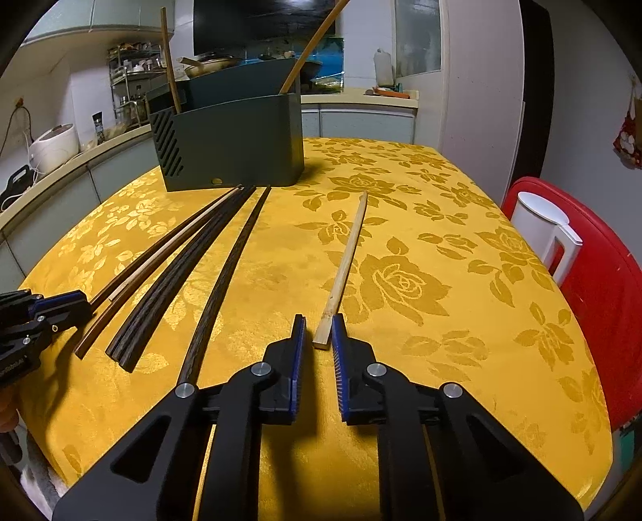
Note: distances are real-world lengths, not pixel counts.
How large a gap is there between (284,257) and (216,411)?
0.13 meters

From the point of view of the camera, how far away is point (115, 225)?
0.25 metres

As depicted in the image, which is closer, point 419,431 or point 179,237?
point 419,431

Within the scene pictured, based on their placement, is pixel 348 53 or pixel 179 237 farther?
pixel 348 53

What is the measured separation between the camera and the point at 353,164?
355 mm

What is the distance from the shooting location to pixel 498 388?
0.301 feet

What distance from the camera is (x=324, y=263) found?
0.17 m

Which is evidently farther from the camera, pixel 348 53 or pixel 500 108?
pixel 348 53

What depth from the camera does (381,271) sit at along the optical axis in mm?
166

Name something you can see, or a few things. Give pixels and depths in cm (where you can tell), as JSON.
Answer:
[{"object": "red stool", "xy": [594, 256]}, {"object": "pale bamboo chopstick", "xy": [345, 260], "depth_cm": 17.6}, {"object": "white jug", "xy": [542, 228]}]

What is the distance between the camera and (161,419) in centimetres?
5.0

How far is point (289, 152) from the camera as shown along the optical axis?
267 mm

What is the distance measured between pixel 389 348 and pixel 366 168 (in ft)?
0.95

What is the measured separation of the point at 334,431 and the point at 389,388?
41 millimetres

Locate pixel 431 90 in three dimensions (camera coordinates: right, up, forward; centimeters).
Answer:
(38.1, 58.4, 61.7)

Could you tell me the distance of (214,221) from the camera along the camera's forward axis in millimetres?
220

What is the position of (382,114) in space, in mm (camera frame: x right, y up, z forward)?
(251, 586, 822)

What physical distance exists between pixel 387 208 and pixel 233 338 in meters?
0.19
